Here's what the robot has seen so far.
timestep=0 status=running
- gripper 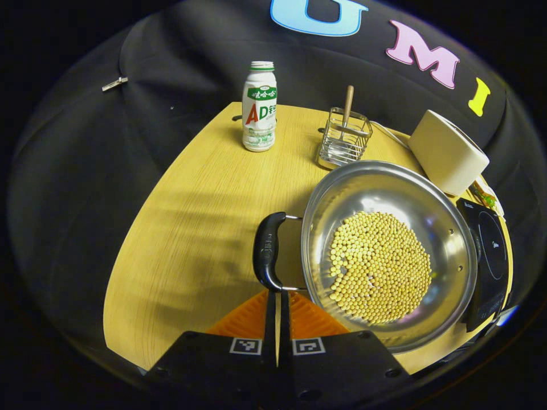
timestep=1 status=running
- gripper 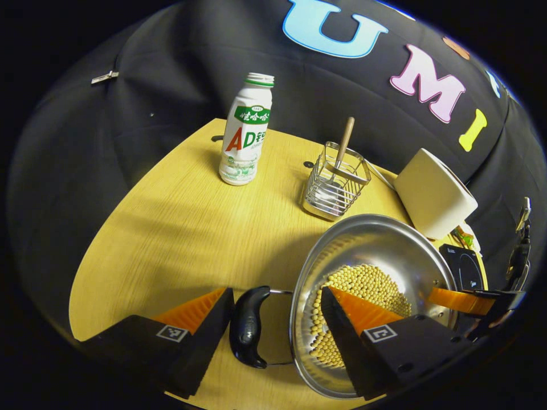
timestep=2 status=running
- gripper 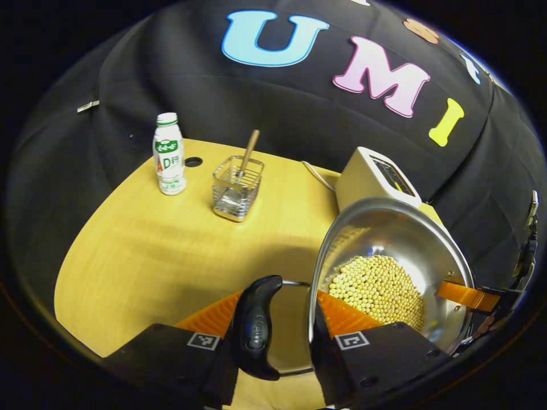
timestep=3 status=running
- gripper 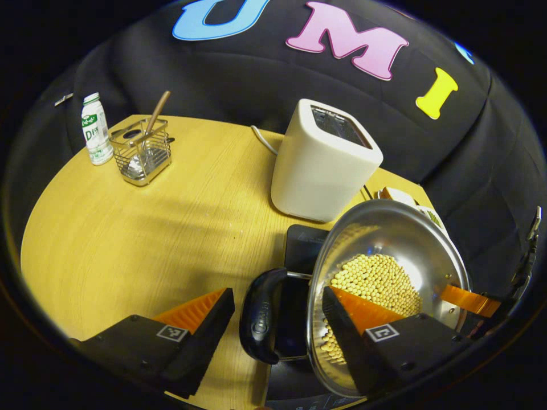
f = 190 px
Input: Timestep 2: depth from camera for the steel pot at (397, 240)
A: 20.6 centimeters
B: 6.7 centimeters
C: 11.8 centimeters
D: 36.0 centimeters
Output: A
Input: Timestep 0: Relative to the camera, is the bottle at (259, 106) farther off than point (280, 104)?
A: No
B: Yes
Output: A
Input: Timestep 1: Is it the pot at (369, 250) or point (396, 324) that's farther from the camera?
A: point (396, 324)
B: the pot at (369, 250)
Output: B
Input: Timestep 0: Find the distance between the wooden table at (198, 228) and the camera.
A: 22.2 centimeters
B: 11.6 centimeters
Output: A
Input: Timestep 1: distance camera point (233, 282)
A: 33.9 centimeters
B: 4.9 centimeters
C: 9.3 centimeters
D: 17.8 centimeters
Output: D
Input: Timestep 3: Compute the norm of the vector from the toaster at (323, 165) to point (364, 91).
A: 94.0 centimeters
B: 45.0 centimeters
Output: B
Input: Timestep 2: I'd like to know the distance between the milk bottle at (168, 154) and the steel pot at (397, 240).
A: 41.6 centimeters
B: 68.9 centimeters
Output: A
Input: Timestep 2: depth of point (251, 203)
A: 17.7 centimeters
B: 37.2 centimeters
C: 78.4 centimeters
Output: B
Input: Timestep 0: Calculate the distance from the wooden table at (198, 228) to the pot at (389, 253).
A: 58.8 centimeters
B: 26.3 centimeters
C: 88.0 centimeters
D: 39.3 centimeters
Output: B
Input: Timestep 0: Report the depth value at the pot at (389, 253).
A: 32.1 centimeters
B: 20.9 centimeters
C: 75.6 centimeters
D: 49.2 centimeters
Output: B
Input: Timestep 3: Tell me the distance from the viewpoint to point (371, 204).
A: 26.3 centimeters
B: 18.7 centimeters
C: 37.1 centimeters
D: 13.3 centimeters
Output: B
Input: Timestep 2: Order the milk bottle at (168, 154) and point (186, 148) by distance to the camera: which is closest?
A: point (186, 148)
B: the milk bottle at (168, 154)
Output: B
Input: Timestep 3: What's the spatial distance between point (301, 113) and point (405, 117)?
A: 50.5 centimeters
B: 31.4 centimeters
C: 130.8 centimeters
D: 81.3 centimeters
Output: A
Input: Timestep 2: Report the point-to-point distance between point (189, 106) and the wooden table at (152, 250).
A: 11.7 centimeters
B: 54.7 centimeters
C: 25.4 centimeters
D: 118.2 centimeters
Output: B
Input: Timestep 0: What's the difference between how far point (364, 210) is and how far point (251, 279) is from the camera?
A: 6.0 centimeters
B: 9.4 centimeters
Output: A
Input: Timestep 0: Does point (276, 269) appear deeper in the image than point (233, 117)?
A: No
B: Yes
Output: A
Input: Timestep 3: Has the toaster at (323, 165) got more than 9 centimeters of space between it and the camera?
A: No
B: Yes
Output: B
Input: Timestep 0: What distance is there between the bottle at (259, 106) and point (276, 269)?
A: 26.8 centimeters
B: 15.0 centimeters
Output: A
